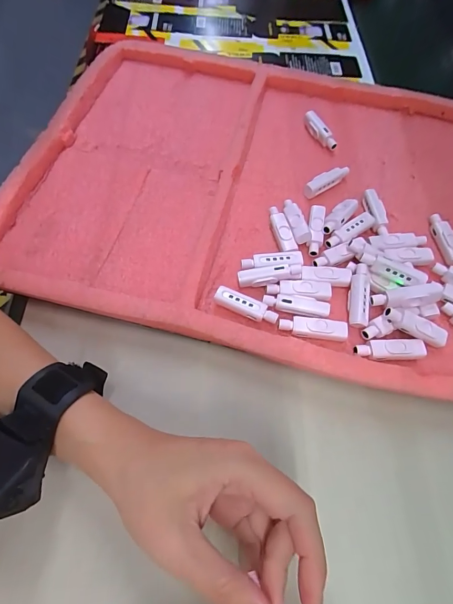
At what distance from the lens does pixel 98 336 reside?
0.308m

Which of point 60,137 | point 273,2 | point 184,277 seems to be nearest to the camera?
point 184,277

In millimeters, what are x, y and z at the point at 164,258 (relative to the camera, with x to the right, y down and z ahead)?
(-58, -41, 331)

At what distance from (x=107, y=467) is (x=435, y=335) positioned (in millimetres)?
265

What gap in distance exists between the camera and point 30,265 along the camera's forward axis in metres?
0.314

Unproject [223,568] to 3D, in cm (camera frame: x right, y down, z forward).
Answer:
(-0.2, 13.1, 17.4)

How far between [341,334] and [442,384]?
8.1 centimetres

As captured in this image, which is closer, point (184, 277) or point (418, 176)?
point (184, 277)

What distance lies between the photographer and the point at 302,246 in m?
0.339

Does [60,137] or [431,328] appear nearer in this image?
[431,328]

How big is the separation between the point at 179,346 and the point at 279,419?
10.3 cm

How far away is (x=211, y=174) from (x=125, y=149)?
0.102 meters

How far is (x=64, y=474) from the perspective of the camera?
0.844ft

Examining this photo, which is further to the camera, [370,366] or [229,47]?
[229,47]

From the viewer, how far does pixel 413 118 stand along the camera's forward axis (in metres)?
0.448

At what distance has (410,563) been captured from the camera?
23.7cm

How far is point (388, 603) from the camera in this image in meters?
0.228

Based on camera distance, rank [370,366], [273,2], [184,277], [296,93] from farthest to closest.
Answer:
[273,2] → [296,93] → [184,277] → [370,366]

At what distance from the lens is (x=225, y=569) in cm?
17.4

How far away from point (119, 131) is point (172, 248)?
173 millimetres

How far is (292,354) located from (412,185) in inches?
10.33

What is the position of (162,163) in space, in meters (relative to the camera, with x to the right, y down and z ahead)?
(-0.071, -0.153, 0.390)

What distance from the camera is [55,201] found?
14.16 inches
